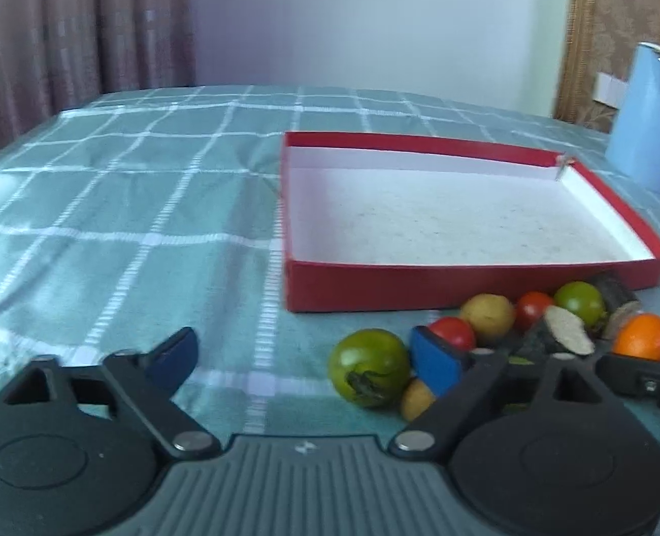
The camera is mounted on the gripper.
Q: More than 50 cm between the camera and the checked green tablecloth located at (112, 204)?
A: No.
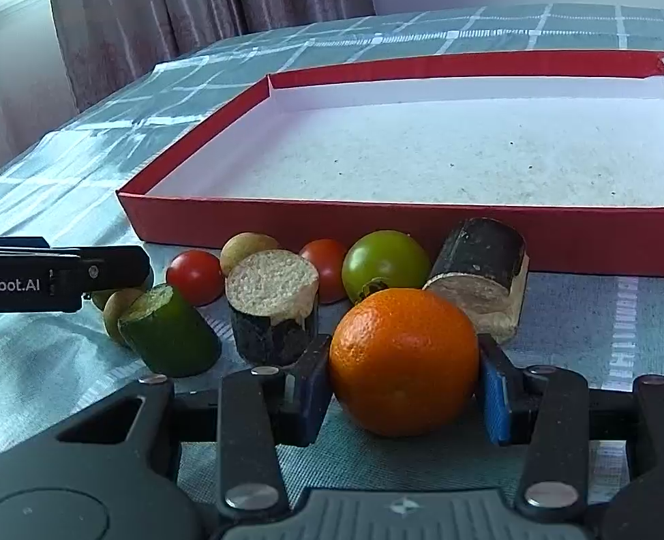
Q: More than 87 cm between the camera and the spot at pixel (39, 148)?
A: No.
